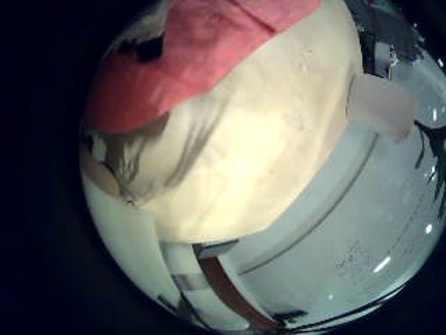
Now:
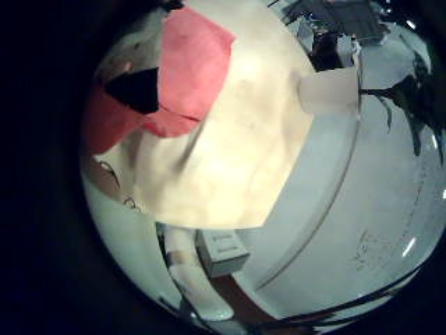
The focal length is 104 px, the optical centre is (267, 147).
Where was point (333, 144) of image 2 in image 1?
[348, 149]
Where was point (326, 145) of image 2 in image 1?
[341, 149]
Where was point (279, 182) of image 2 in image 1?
[298, 188]
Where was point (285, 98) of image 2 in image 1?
[339, 93]
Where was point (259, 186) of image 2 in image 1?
[280, 195]
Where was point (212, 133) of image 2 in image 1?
[244, 128]
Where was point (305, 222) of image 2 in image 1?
[302, 221]
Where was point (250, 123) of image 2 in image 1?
[300, 119]
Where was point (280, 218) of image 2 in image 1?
hidden
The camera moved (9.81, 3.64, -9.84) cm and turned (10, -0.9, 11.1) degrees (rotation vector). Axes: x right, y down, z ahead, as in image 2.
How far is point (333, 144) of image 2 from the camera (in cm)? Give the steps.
Match in image 1: (348, 149)
Lens distortion: too large to triangulate
Depth ≈ 76.5 cm
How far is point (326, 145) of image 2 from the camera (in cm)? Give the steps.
Match in image 1: (341, 149)
Lens distortion: too large to triangulate
Depth ≈ 80.2 cm
